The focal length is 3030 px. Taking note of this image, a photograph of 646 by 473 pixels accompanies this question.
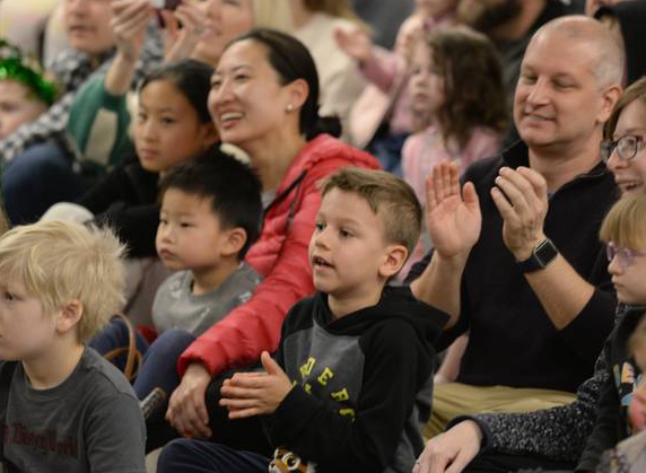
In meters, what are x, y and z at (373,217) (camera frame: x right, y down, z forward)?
(0.11, -0.04, 6.50)

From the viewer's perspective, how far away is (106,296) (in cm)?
614

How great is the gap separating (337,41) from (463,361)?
3.97 m

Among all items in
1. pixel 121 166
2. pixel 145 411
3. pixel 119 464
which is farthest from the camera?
pixel 121 166

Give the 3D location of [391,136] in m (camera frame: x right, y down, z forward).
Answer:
(0.25, -0.37, 11.11)

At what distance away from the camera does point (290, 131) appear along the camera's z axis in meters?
8.23

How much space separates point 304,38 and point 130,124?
4.83ft

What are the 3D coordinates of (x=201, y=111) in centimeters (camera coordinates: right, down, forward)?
(-35, -36, 874)

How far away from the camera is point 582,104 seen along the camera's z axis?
6833 millimetres

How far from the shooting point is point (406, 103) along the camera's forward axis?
11031 millimetres

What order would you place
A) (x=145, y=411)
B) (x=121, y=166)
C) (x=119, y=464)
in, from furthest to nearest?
(x=121, y=166), (x=145, y=411), (x=119, y=464)

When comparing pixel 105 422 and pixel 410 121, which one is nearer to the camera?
pixel 105 422

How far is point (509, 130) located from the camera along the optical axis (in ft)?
28.6

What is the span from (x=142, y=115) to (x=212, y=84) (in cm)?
46

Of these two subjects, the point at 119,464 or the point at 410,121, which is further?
the point at 410,121

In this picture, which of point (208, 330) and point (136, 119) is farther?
point (136, 119)

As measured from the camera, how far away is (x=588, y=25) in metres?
6.96

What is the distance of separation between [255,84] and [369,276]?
1.71 metres

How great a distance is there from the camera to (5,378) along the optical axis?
20.3 feet

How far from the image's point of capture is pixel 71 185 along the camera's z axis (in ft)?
32.3

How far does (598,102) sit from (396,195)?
0.60 m

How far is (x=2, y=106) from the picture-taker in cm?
1062

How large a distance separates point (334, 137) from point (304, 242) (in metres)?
0.81
